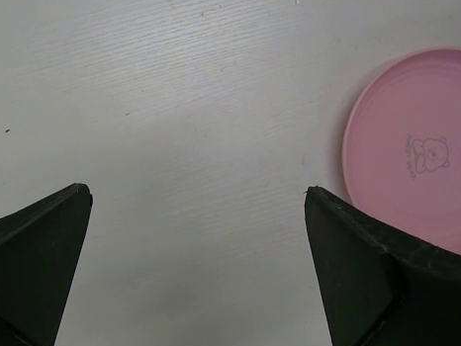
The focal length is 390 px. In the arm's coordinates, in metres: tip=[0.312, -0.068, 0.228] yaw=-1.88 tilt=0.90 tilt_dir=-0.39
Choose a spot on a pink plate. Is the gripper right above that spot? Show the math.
Pink plate: pixel (437, 152)
Where the gripper would land: (183, 171)
Gap right in the picture: about 0.248 m
Gap up in the picture: about 0.017 m
Picture right, in the arm's axes = (cos(yaw), sin(yaw)) = (cos(-1.88), sin(-1.88)) = (-0.304, -0.953)
Picture up, in the arm's axes = (-sin(yaw), cos(yaw)) = (0.953, -0.304)
Move = gap right * picture right + gap up * picture up = 0.248 * (-0.304, -0.953) + 0.017 * (0.953, -0.304) = (-0.059, -0.242) m
New position = tip + move = (0.312, -0.068) + (-0.059, -0.242) = (0.253, -0.310) m
Distance to move = sqrt((-0.059)^2 + (-0.242)^2) = 0.249 m
Lined up (within 0.02 m)? 0.249 >= 0.02, so no
